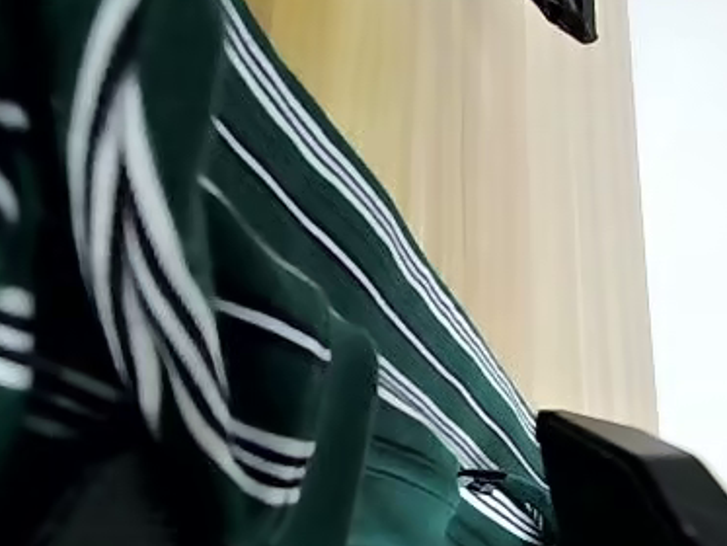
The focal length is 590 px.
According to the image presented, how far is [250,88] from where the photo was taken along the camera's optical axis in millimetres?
130

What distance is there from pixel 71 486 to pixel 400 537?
96mm

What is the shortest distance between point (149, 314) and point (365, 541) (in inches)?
3.03

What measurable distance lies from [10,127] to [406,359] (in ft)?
0.37

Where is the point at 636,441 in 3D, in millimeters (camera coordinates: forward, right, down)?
(76, 35, 21)

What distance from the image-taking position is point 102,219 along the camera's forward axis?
0.08m

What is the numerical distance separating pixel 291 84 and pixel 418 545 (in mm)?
116

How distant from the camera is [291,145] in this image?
0.464 feet

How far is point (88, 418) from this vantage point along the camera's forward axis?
0.08m

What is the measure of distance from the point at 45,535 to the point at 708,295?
2.348 feet

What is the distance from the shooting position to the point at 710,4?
753mm

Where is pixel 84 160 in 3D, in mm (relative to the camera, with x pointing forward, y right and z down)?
(82, -38, -15)

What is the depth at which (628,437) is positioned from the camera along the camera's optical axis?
7.7 cm

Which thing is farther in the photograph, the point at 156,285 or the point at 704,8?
the point at 704,8

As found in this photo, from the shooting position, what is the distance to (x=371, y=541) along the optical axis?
0.13 metres

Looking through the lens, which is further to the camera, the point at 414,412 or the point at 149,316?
the point at 414,412

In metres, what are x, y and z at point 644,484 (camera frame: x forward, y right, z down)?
(0.066, 0.031, 0.024)

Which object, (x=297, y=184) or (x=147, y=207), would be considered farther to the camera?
(x=297, y=184)

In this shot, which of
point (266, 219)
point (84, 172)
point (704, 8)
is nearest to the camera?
point (84, 172)

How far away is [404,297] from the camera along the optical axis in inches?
6.86

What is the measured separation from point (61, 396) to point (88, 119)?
0.04 meters

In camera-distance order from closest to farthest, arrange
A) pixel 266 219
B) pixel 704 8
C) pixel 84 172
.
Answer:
pixel 84 172
pixel 266 219
pixel 704 8

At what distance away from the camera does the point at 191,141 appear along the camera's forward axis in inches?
3.96
